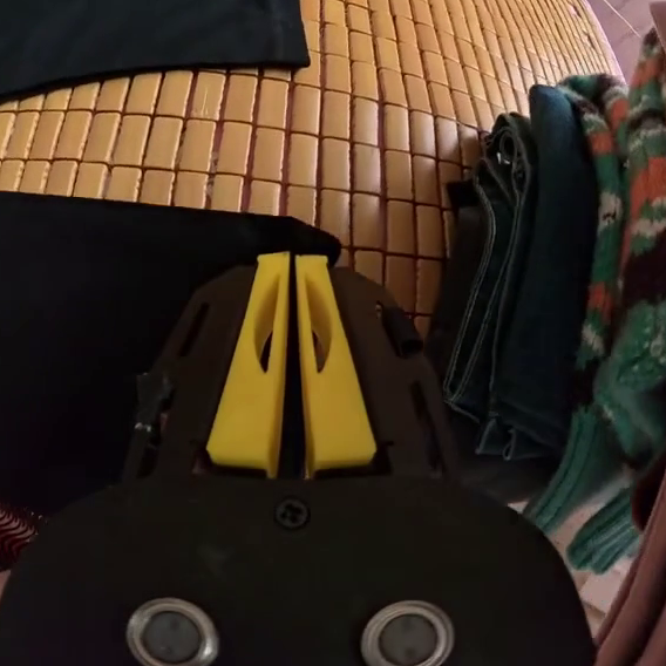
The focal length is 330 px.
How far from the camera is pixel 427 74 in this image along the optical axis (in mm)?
211

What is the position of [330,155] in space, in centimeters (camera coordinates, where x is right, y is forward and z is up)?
(0.0, 19.4, 11.5)

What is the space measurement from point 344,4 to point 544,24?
1.071 ft

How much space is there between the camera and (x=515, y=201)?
0.17 m

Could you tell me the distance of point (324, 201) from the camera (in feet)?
0.64

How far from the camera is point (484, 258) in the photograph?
0.17 metres

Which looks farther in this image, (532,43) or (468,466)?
(532,43)

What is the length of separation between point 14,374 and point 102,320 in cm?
7.8

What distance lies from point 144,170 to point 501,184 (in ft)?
0.74

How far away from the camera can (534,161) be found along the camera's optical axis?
0.15 metres

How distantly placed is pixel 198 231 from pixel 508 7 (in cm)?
46.2

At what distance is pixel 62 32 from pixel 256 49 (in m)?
0.16

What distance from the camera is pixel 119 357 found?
6.51 inches

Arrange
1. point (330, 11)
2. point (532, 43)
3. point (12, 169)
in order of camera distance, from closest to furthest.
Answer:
point (12, 169), point (330, 11), point (532, 43)

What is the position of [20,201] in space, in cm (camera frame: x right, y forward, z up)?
(-19.1, 13.1, 6.9)

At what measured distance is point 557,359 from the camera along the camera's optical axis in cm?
13.5

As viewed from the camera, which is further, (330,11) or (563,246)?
(330,11)

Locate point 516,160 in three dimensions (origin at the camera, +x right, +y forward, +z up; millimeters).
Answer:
(117, 167, 99)

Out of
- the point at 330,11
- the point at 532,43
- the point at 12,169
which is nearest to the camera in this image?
the point at 12,169

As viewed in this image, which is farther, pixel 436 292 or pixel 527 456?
pixel 436 292

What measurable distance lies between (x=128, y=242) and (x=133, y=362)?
70 millimetres

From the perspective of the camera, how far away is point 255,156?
0.590 feet

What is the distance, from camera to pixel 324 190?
19.5 cm
